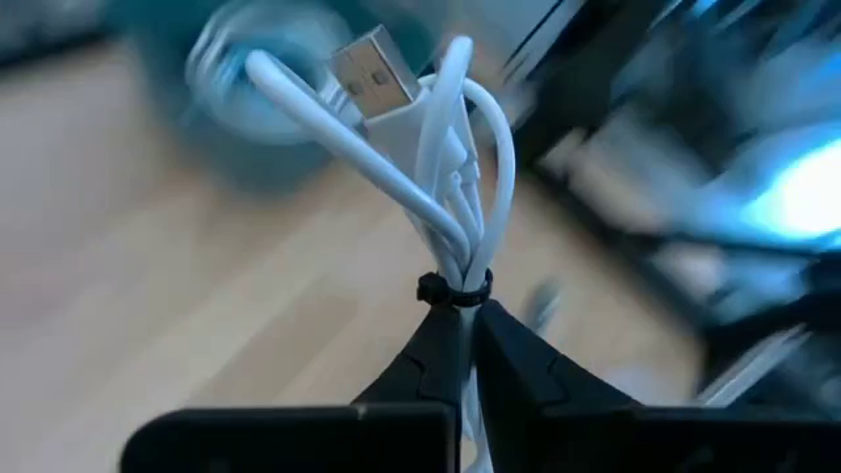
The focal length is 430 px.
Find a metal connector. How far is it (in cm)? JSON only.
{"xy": [375, 76], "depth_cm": 8.9}
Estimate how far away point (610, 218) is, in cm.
57.3
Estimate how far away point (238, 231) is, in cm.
38.5
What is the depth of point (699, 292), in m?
0.618
